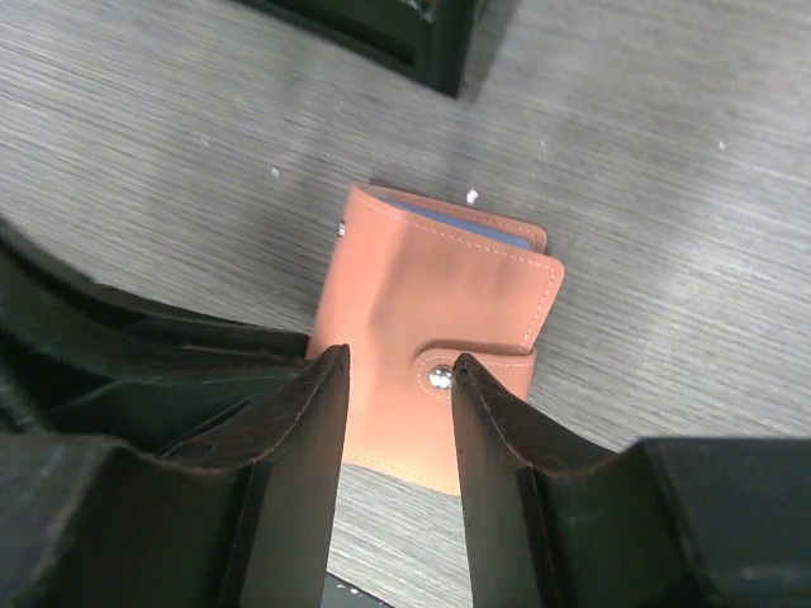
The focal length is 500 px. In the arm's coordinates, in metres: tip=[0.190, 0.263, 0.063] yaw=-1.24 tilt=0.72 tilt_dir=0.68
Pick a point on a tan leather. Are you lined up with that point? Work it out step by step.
Tan leather: at (421, 291)
Going straight down, the gripper lands at: (421, 340)
Error right in the picture ≈ 0.001 m
Error up in the picture ≈ 0.018 m
Picture right, in the arm's axes = (cos(yaw), sin(yaw)) = (cos(-1.24), sin(-1.24)) = (0.325, -0.946)
Picture up, in the arm's axes = (-sin(yaw), cos(yaw)) = (0.946, 0.325)
Move = error right · picture right + error up · picture up = 0.001 · (0.325, -0.946) + 0.018 · (0.946, 0.325) = (0.017, 0.005) m
New position = tip + move = (0.190, 0.263) + (0.017, 0.005) = (0.207, 0.268) m
Length of the move = √(0.017² + 0.005²) = 0.018 m
Lined up (within 0.02 m)? 0.018 < 0.02, so yes
